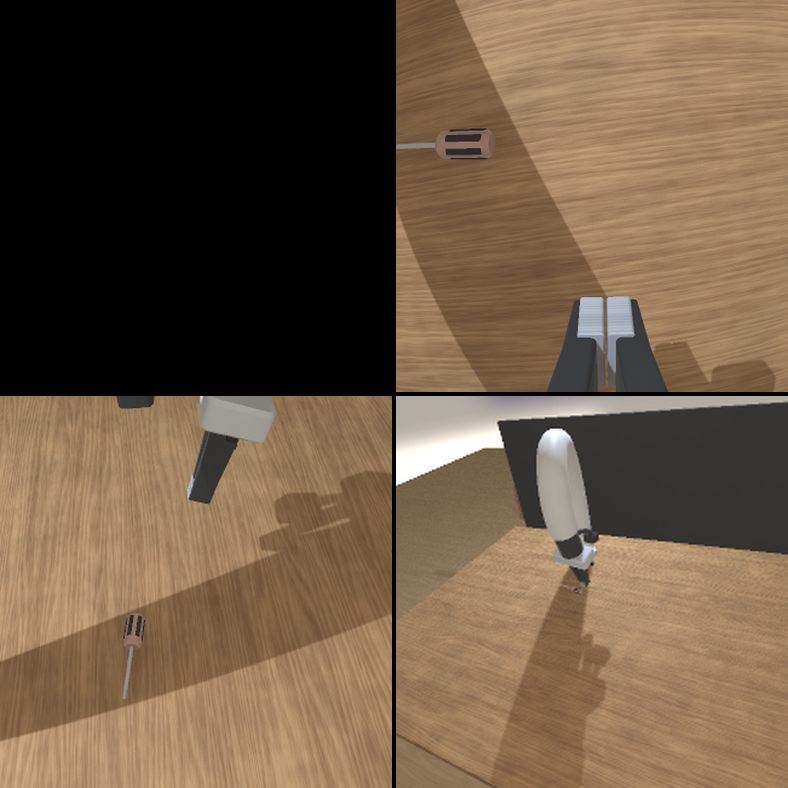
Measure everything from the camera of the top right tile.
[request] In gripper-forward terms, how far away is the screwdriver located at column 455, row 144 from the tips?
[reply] 5 in from the fingertips.
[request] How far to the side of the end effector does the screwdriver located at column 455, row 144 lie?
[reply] It comes to 4 in left.
